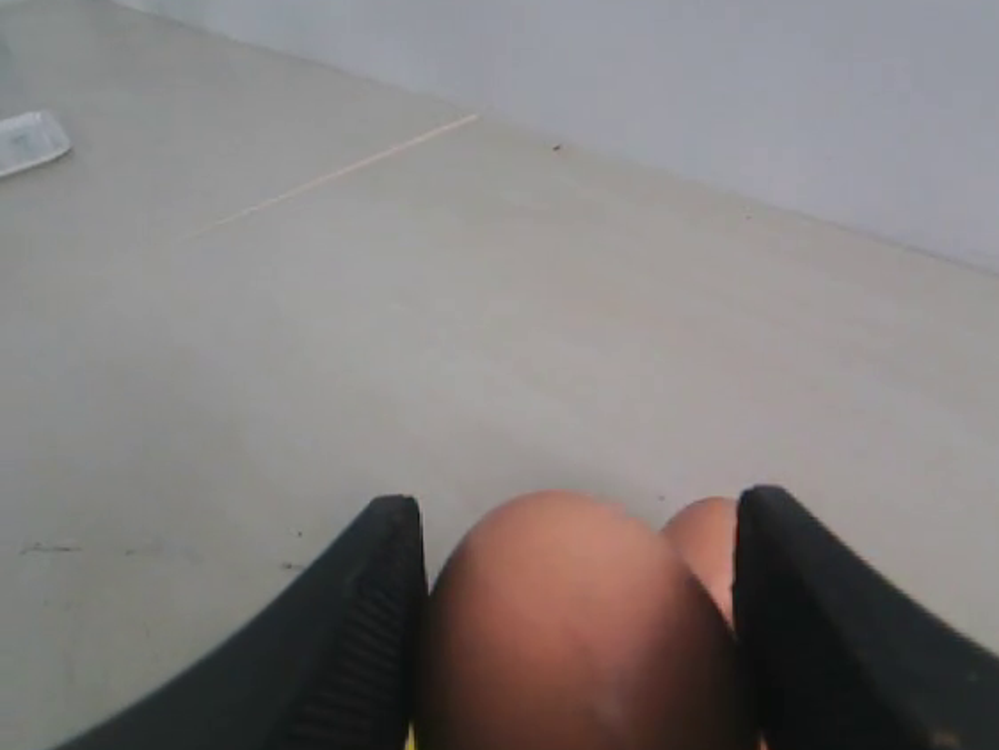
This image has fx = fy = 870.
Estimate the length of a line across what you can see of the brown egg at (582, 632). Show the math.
Physical span ≈ 3.6 cm
Edge pixels: (425, 632), (727, 632)
Span in the image = 727 − 425 = 302 px
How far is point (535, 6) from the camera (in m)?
0.63
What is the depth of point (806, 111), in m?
0.49
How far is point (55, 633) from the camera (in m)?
0.34
